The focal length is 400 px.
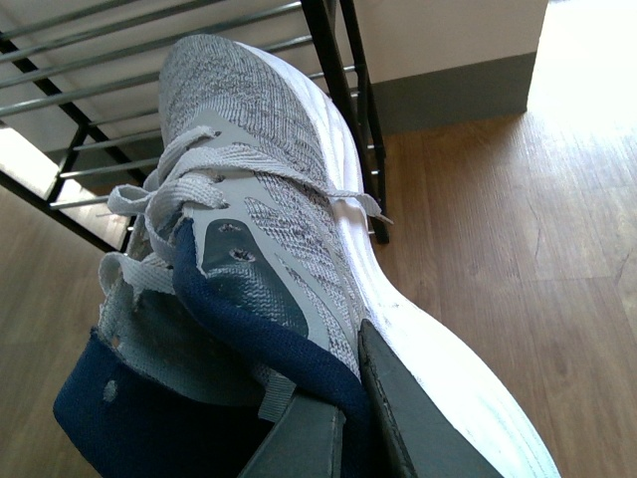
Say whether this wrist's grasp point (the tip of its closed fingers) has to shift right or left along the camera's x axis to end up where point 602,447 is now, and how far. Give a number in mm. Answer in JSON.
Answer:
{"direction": "right", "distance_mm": 301}

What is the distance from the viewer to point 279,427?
63 millimetres

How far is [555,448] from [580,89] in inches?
22.37

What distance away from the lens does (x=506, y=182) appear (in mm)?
614

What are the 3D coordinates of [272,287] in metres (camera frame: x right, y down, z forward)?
(-0.009, 0.009, 0.079)

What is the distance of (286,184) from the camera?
118 mm

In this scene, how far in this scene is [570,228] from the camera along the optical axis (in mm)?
552

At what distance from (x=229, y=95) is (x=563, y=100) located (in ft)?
2.299

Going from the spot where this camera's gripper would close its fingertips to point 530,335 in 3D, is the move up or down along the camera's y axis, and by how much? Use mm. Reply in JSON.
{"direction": "down", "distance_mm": 93}

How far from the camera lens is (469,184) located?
0.629 meters

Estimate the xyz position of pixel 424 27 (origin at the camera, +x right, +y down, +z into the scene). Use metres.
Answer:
(0.136, -0.279, 0.506)

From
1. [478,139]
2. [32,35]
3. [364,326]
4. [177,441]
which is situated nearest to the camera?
[364,326]

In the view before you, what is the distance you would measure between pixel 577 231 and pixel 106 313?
608 mm

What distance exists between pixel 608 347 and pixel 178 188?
0.550 metres

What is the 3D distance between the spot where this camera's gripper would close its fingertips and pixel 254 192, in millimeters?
45

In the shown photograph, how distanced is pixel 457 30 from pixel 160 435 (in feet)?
1.857

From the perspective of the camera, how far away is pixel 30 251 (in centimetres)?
88.2

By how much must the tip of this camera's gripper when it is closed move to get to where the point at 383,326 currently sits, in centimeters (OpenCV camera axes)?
(1.2, 0.3, 2.4)

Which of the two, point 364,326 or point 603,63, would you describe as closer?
point 364,326

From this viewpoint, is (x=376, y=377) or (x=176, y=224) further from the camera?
(x=176, y=224)

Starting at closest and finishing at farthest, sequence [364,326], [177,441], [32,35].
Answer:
[364,326], [177,441], [32,35]

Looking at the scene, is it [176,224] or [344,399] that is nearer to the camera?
[344,399]

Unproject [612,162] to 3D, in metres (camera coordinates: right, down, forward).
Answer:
(0.437, -0.121, 0.584)

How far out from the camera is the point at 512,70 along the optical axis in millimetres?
576

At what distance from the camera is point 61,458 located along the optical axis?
0.593 m

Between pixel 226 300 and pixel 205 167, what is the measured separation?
54mm

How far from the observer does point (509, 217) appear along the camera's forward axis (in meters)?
0.584
